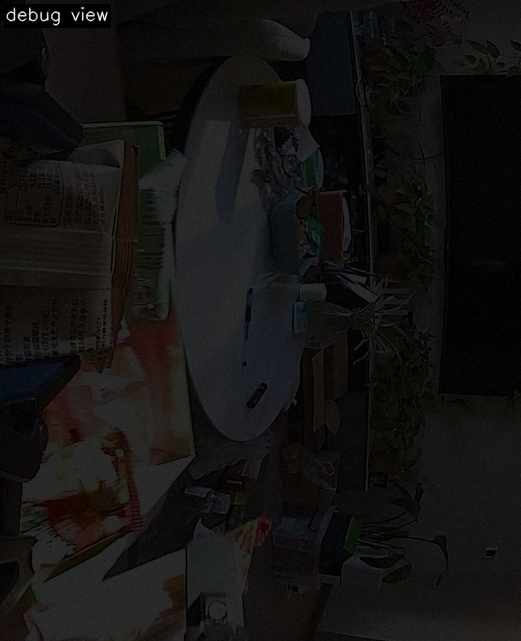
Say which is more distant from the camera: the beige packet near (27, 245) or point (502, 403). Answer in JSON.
{"value": "point (502, 403)"}

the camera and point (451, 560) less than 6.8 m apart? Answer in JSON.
{"value": true}

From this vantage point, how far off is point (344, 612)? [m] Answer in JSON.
{"value_m": 3.971}

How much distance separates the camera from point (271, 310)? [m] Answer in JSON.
{"value_m": 1.143}

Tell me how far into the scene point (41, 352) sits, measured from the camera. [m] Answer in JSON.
{"value_m": 0.129}

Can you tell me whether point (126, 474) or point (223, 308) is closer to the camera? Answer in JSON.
{"value": "point (126, 474)"}

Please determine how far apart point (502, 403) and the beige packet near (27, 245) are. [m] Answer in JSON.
{"value_m": 2.985}

